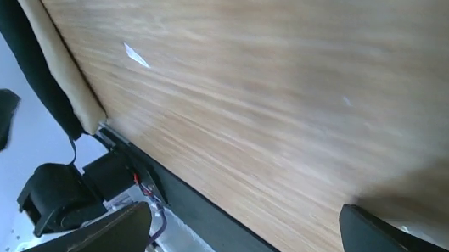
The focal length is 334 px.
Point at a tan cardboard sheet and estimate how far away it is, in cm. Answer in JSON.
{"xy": [54, 58], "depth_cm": 41.4}
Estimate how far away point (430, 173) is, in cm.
10.6
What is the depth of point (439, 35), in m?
0.080
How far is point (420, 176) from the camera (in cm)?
11.0
